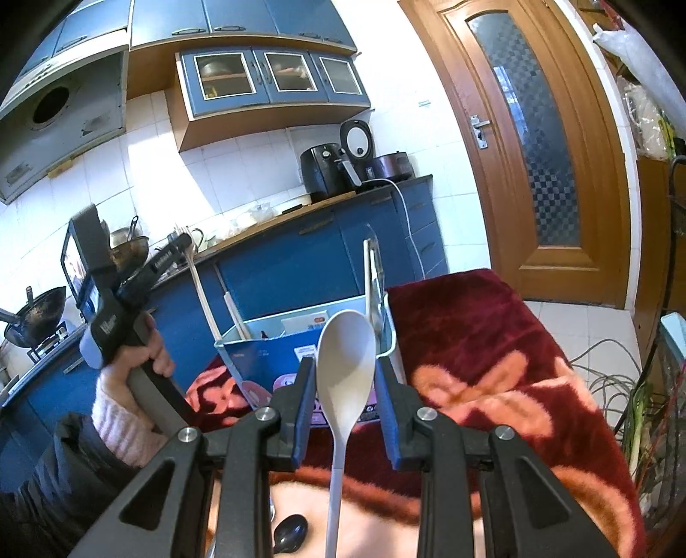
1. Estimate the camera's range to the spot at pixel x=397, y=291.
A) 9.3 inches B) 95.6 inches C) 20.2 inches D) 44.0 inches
C
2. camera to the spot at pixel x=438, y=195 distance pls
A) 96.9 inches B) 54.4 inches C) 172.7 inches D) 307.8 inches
B
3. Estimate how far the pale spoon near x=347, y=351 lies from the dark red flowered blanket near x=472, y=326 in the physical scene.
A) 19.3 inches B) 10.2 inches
B
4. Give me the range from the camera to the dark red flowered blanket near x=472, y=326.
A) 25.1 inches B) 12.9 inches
B
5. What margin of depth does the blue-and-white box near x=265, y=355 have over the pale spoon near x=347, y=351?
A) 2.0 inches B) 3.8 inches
B
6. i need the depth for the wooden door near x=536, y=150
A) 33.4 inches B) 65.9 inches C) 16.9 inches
A
